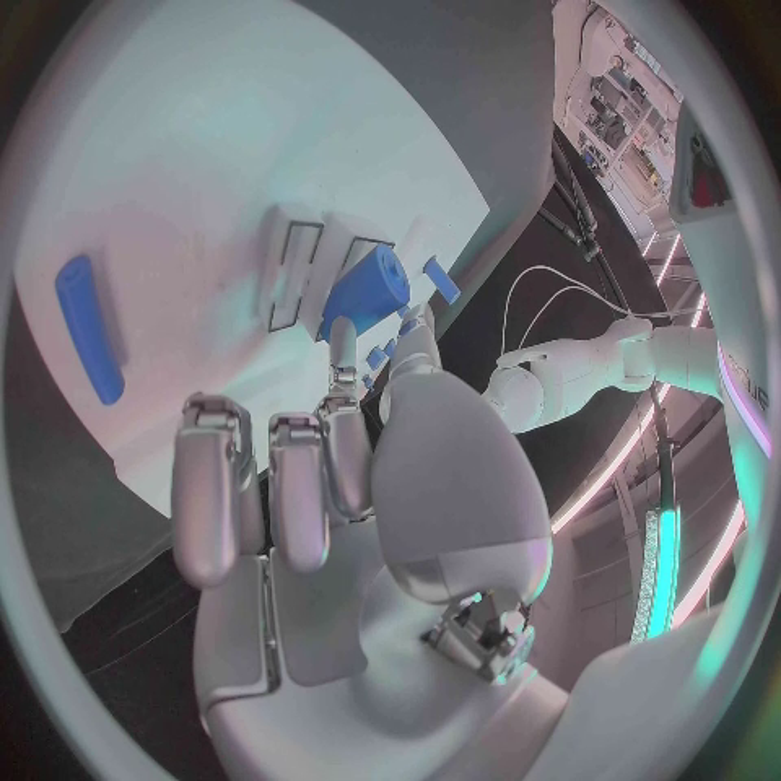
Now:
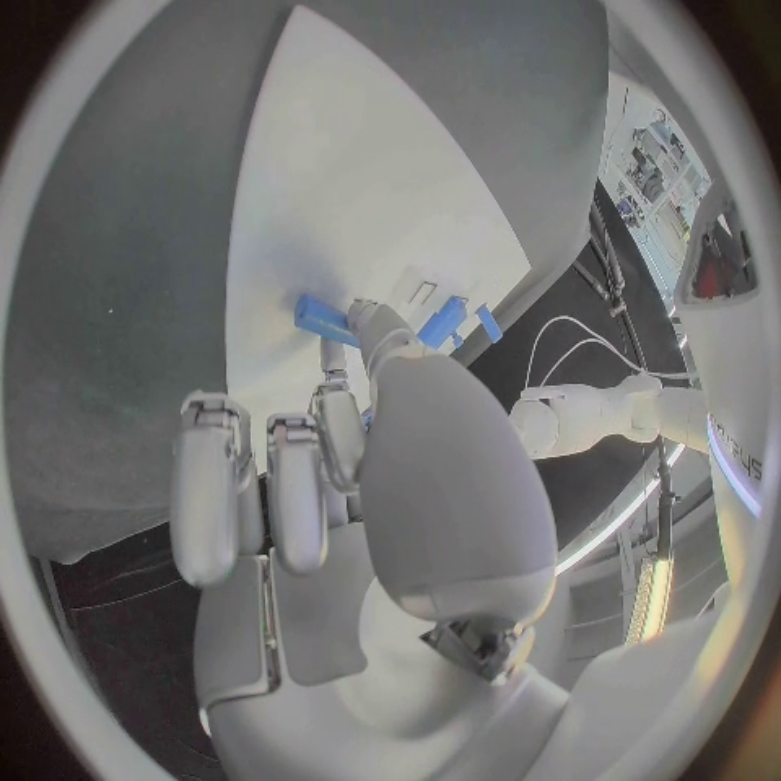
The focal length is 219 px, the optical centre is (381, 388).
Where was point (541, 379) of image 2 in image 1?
[518, 340]
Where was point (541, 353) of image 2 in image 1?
[515, 310]
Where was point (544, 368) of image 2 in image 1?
[520, 326]
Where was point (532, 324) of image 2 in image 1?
[502, 280]
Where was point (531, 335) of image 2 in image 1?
[502, 292]
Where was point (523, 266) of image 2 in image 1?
[479, 207]
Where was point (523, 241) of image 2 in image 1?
[471, 169]
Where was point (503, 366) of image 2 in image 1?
[476, 333]
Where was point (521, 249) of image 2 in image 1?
[471, 182]
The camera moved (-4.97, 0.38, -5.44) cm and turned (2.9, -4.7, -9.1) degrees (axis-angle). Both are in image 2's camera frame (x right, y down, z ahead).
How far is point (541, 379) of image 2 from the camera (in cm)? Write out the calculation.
In image 1: (518, 340)
Lens distortion: too large to triangulate
Estimated depth ~ 64.1 cm
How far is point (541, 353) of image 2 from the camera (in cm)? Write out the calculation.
In image 1: (515, 310)
Lens distortion: too large to triangulate
Estimated depth ~ 63.1 cm
